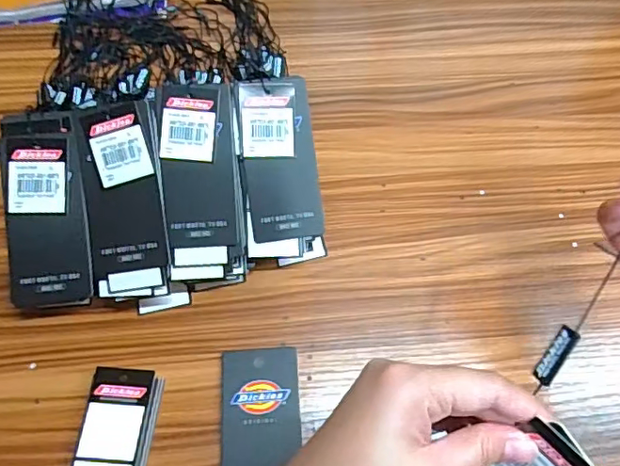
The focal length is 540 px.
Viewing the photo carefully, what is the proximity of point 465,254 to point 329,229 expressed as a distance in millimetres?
101

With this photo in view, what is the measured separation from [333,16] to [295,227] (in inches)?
8.76

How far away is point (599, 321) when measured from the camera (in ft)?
1.207

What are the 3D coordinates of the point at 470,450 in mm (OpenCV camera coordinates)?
(68, 92, 225)

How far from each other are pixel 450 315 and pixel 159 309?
0.668ft

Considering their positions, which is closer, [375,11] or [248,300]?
[248,300]

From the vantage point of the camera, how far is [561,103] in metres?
0.448

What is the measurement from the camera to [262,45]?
18.14 inches

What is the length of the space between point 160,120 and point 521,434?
0.280 meters

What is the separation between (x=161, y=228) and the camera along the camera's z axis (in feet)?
1.163

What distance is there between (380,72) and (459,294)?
203mm

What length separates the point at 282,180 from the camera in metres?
0.367

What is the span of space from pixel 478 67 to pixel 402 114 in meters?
0.087

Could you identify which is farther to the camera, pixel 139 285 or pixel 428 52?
pixel 428 52

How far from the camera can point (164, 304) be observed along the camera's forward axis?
38.1 centimetres

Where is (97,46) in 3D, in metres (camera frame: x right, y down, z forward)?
(-0.183, -0.161, 0.467)

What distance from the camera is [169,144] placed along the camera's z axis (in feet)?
1.175

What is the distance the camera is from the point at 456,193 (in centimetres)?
41.0

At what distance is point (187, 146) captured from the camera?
1.180 feet

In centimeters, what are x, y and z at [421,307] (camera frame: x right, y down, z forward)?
(7.8, 5.2, 37.2)

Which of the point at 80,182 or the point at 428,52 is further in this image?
the point at 428,52
